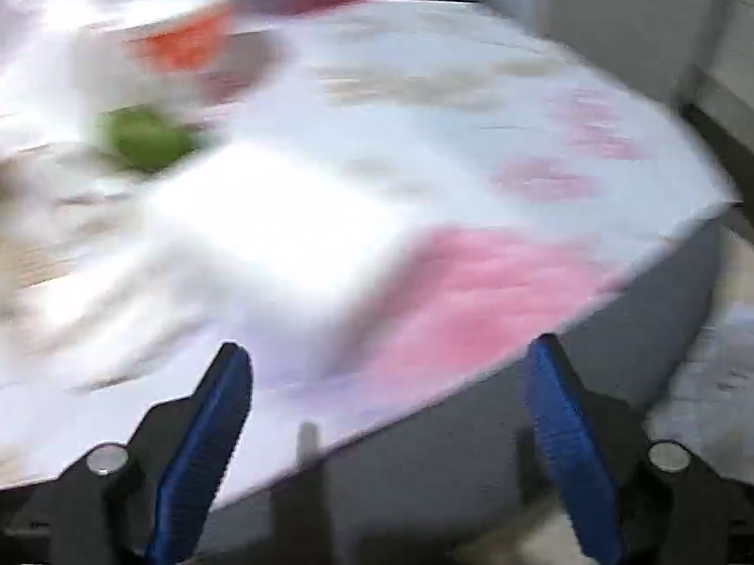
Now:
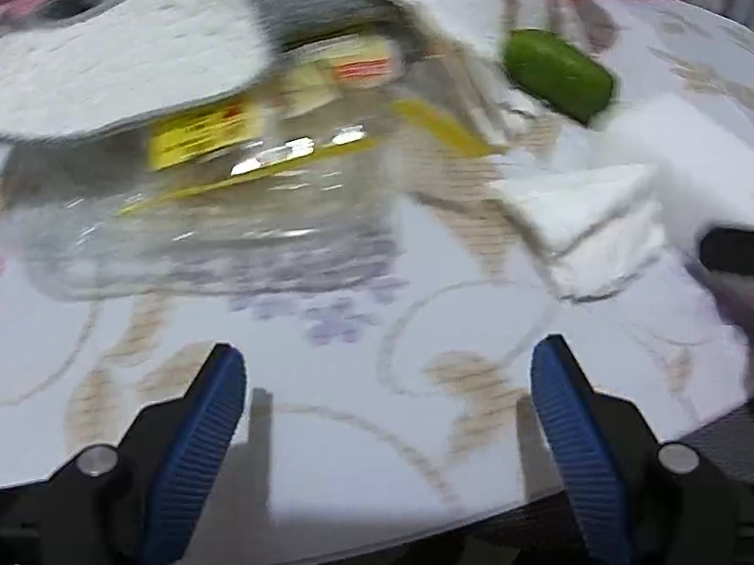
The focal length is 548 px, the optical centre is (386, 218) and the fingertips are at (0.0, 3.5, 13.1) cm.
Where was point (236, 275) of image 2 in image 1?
out of view
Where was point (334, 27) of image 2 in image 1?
out of view
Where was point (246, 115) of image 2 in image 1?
out of view
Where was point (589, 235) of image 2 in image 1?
[94, 324]
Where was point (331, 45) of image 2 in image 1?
out of view
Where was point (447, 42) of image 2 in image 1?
[1, 164]
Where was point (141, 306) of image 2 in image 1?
out of view
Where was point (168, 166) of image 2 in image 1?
out of view
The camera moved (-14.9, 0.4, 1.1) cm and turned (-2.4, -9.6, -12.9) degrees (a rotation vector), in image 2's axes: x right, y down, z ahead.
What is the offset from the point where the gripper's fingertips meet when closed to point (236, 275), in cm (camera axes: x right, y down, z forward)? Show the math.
In image 1: out of view, so can't triangulate
Depth ~ 16.2 cm
Right of the camera ~ -4.6 cm
Down from the camera ~ 1.7 cm
From the fingertips = (right, down, depth) - fingertips = (-4.6, 1.7, 16.2) - (0.0, 3.5, 13.1) = (-4.6, -1.8, 3.1) cm
Between the fingers? no
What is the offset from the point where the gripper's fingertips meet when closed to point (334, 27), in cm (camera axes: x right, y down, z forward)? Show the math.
In image 1: out of view, so can't triangulate
Depth ~ 21.5 cm
Right of the camera ~ -2.1 cm
Down from the camera ~ -7.8 cm
From the fingertips = (right, down, depth) - fingertips = (-2.1, -7.8, 21.5) - (0.0, 3.5, 13.1) = (-2.1, -11.3, 8.4) cm
Between the fingers? no
